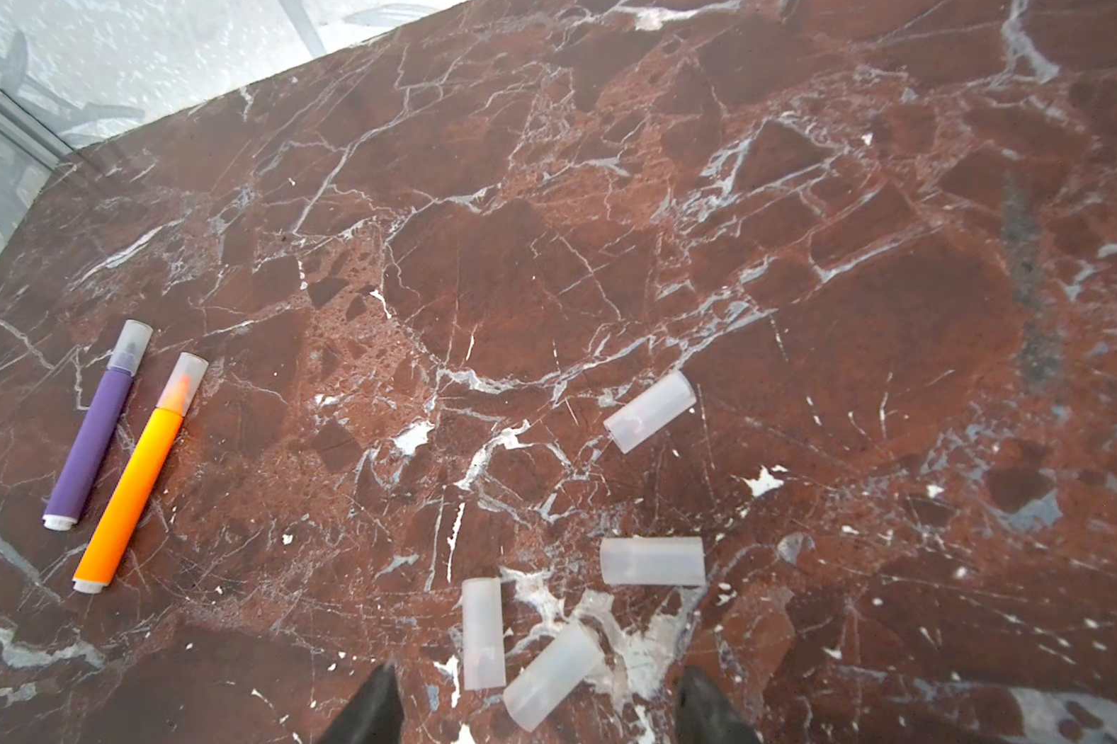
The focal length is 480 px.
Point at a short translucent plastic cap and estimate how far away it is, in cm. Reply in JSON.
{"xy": [668, 399], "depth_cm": 19.2}
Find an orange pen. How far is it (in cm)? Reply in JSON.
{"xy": [125, 508], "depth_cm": 26.7}
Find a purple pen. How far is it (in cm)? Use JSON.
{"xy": [115, 384], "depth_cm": 32.0}
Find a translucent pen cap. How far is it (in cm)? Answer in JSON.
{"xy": [190, 367], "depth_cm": 30.2}
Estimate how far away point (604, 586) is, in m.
0.182
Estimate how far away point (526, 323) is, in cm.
24.3
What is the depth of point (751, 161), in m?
0.239
